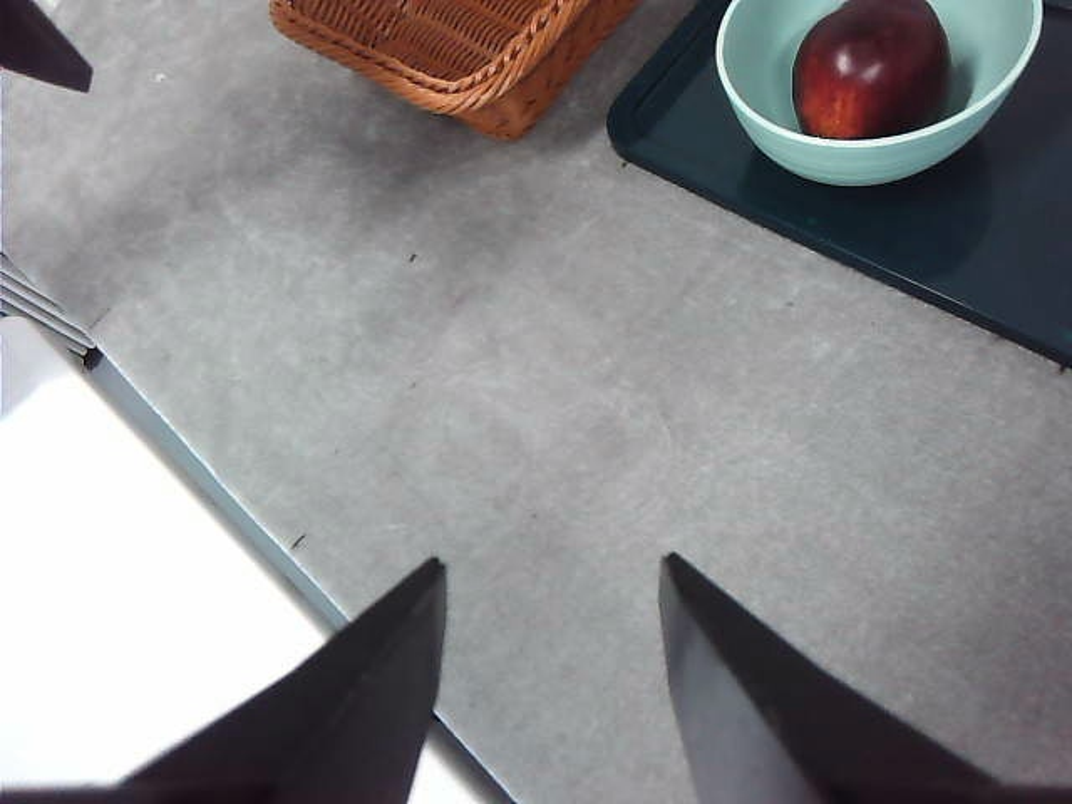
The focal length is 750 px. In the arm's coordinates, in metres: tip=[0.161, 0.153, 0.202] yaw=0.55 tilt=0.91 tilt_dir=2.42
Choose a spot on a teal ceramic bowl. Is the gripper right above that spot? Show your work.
Teal ceramic bowl: at (992, 34)
Where the gripper would land: (721, 704)
Error right in the image ≈ 0.140 m
Error up in the image ≈ 0.245 m
Image right, in the arm's axes = (cos(yaw), sin(yaw)) = (cos(0.55), sin(0.55)) = (0.853, 0.523)
Image up, in the arm's axes = (-sin(yaw), cos(yaw)) = (-0.523, 0.853)
Move = error right × image right + error up × image up = 0.140 × (0.853, 0.523) + 0.245 × (-0.523, 0.853) = (-0.009, 0.282) m
Target = tip + move = (0.161, 0.153) + (-0.009, 0.282) = (0.152, 0.435) m
Length of the move = √((-0.009)² + 0.282²) = 0.282 m
Lined up (within 0.02 m)? 0.282 ≥ 0.02, so no
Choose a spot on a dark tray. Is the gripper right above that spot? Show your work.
Dark tray: at (968, 235)
Where the gripper would land: (721, 704)
Error right in the image ≈ 0.119 m
Error up in the image ≈ 0.177 m
Image right, in the arm's axes = (cos(yaw), sin(yaw)) = (cos(0.55), sin(0.55)) = (0.853, 0.523)
Image up, in the arm's axes = (-sin(yaw), cos(yaw)) = (-0.523, 0.853)
Move = error right × image right + error up × image up = 0.119 × (0.853, 0.523) + 0.177 × (-0.523, 0.853) = (0.009, 0.213) m
Target = tip + move = (0.161, 0.153) + (0.009, 0.213) = (0.170, 0.366) m
Length of the move = √(0.009² + 0.213²) = 0.213 m
Lined up (within 0.02 m)? 0.213 ≥ 0.02, so no
